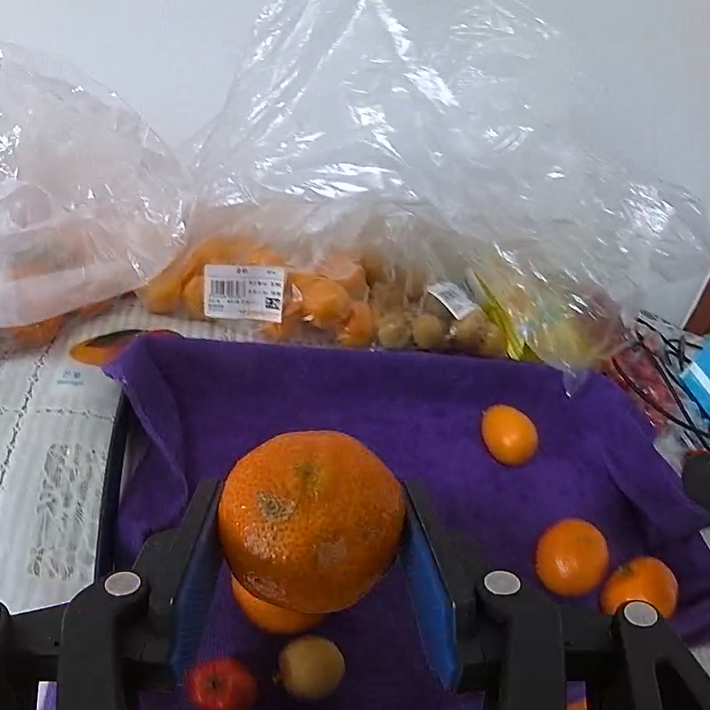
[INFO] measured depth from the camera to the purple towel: 28.9 cm.
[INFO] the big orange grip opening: 4.1 cm.
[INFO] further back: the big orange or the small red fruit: The small red fruit.
